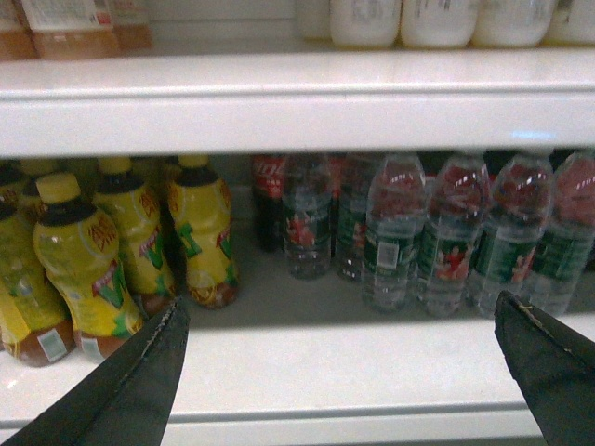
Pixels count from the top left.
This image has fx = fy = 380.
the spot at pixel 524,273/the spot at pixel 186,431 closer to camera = spot at pixel 186,431
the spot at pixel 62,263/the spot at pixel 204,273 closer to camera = spot at pixel 62,263
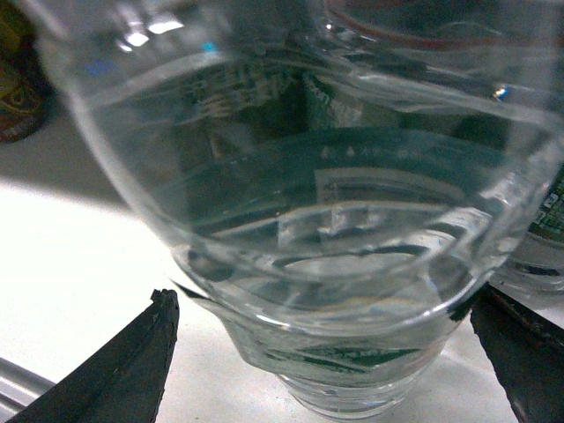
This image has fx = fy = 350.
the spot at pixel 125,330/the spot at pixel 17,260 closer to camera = spot at pixel 125,330
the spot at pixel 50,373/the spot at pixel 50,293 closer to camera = spot at pixel 50,373
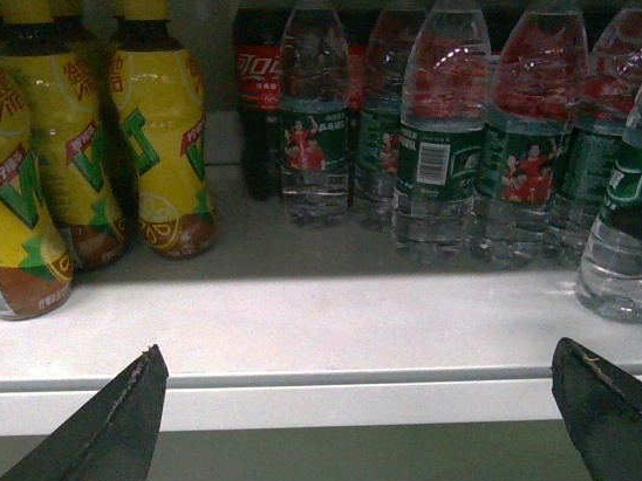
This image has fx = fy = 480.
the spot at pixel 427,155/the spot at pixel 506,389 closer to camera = spot at pixel 506,389
